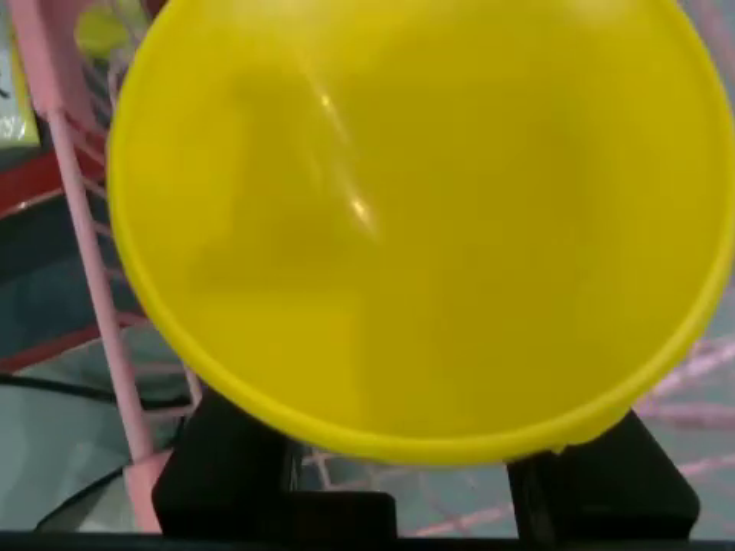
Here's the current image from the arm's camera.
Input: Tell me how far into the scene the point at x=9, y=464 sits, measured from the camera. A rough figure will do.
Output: 88 cm
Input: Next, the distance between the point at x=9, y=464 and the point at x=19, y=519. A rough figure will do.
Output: 11 cm
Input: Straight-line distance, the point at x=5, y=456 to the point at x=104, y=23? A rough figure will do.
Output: 85 cm
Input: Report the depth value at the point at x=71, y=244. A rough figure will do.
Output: 82 cm
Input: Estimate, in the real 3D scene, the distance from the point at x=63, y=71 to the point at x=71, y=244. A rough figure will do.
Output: 72 cm
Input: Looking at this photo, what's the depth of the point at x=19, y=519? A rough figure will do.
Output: 89 cm
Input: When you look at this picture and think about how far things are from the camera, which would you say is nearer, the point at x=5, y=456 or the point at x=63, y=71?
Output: the point at x=63, y=71
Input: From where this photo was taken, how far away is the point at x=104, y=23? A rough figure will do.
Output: 40 cm
